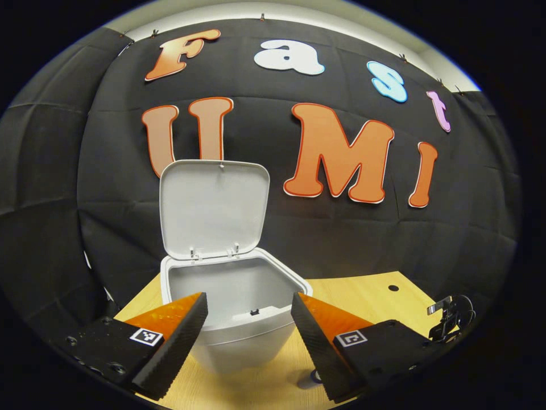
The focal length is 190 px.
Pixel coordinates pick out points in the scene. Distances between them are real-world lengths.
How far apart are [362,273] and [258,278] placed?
1.969 ft

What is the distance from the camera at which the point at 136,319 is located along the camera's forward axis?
0.216 feet

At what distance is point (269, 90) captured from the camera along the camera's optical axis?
0.47 metres

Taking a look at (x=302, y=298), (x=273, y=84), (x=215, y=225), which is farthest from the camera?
(x=273, y=84)

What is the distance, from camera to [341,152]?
521 millimetres

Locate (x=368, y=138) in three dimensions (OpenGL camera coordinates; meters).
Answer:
(0.324, 0.246, -0.509)

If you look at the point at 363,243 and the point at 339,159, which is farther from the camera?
the point at 363,243

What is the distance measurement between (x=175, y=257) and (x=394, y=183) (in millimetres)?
740

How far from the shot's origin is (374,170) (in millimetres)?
548

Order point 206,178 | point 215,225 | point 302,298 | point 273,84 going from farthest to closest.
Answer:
point 273,84, point 215,225, point 206,178, point 302,298

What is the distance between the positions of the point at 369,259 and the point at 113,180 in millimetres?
1120

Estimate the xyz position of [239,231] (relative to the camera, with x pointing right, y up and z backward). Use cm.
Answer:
(-7.0, -6.4, -38.1)

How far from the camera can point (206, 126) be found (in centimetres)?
45.2

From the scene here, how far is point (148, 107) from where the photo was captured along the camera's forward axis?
0.45 meters

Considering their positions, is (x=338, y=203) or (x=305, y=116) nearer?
(x=305, y=116)

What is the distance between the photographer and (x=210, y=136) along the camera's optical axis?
465 millimetres

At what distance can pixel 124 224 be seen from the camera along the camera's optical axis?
1.760 feet

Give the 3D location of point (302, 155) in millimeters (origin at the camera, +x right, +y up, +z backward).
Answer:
(91, 167, -520)

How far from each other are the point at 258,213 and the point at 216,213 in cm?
9.3

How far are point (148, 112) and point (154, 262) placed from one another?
2.315 ft

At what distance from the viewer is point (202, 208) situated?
12.54 inches

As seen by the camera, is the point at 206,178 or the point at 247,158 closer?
the point at 206,178

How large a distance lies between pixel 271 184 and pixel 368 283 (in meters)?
0.68
